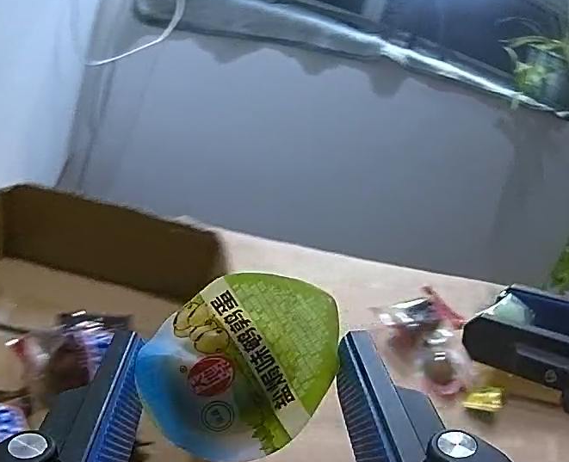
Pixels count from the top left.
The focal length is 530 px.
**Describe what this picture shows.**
A gripper holds a green and blue snack package above a light tabletop, with a cardboard box of wrapped items on the left, more small wrapped items and a dark object on the right, and a grey wall and a plant behind.

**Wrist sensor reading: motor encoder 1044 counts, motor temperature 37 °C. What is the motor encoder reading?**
1044 counts

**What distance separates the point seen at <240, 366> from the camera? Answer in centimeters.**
I'd estimate 10.6 cm.

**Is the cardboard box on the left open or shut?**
The cardboard box is open.

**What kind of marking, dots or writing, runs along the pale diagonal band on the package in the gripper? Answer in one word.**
Writing

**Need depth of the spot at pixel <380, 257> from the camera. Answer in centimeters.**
It's roughly 106.2 cm from the lens.

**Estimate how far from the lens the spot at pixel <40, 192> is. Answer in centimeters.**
The camera is 34.5 cm from the spot at pixel <40, 192>.

